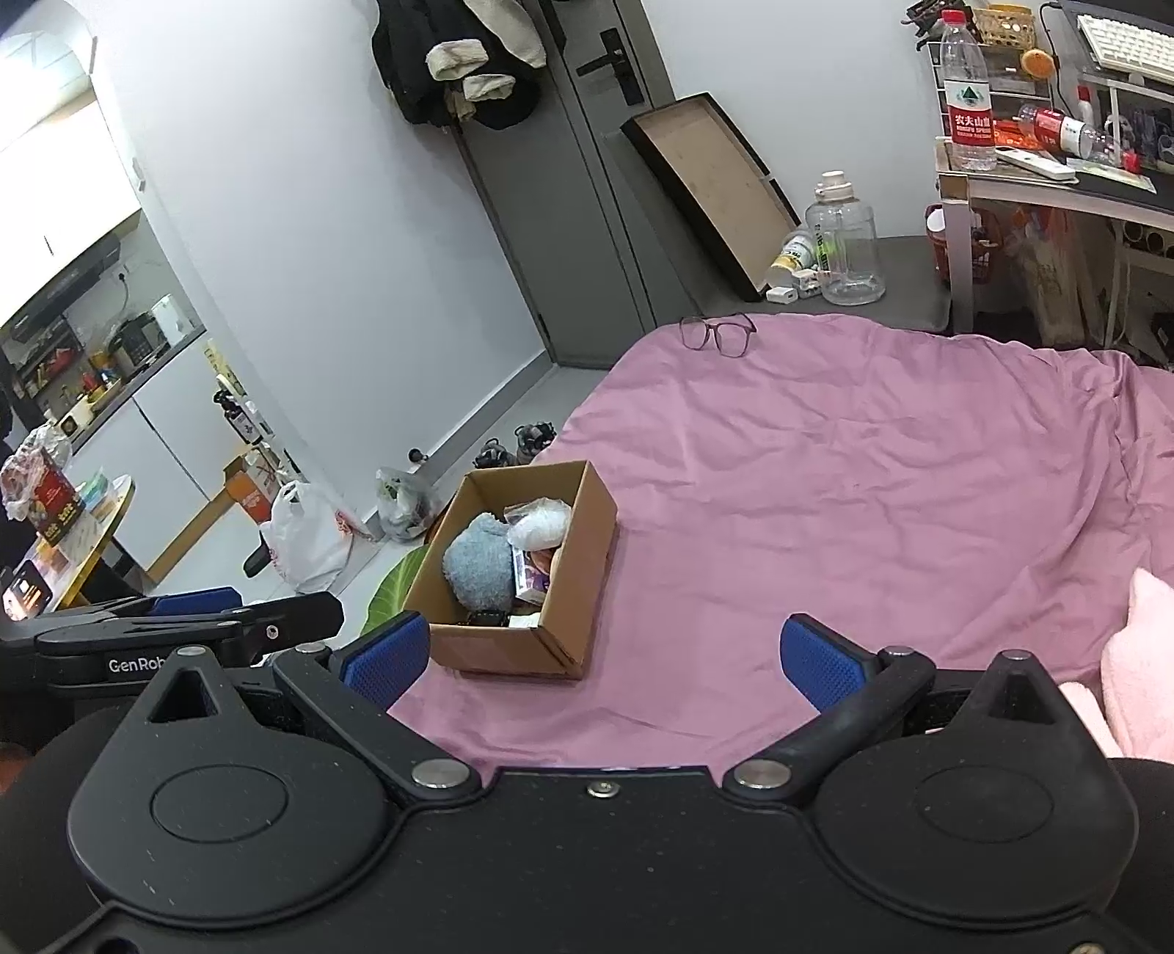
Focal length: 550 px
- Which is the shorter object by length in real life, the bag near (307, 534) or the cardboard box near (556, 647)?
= cardboard box
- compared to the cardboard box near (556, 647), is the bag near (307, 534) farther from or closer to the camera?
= farther
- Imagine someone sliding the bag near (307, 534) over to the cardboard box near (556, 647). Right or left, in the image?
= right
